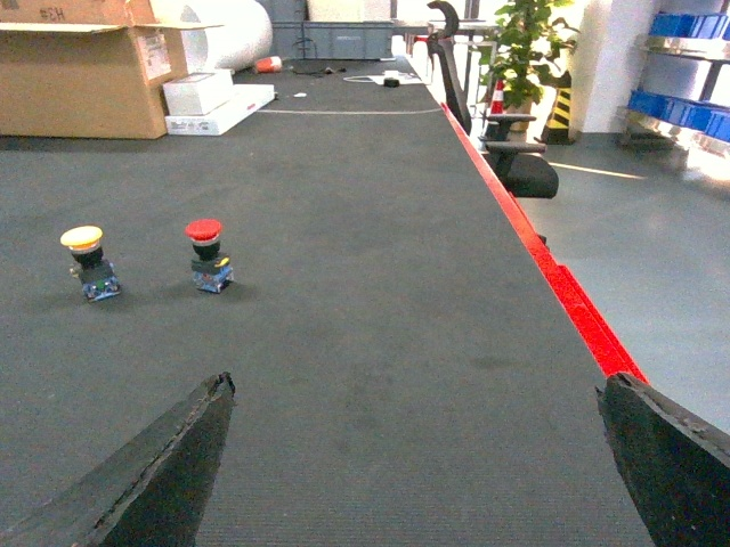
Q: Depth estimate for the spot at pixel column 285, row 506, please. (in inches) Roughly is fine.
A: 12 in.
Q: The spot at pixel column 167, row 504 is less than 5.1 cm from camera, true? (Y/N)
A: N.
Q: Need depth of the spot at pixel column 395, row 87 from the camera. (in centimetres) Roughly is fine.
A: 191 cm.
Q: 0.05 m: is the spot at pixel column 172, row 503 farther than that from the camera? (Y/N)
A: Y.
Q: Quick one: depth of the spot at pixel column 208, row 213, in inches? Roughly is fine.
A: 30 in.
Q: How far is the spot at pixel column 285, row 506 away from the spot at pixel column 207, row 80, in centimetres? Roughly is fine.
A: 118 cm.
